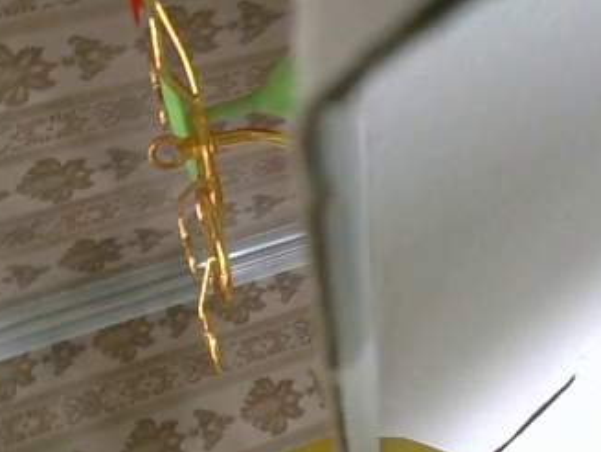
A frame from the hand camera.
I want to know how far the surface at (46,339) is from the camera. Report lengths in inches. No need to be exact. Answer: 33 inches
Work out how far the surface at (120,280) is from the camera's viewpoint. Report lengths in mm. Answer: 860 millimetres
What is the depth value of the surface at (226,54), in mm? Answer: 630 millimetres
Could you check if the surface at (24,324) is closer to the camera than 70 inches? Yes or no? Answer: Yes
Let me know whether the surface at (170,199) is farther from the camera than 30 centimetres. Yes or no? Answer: Yes
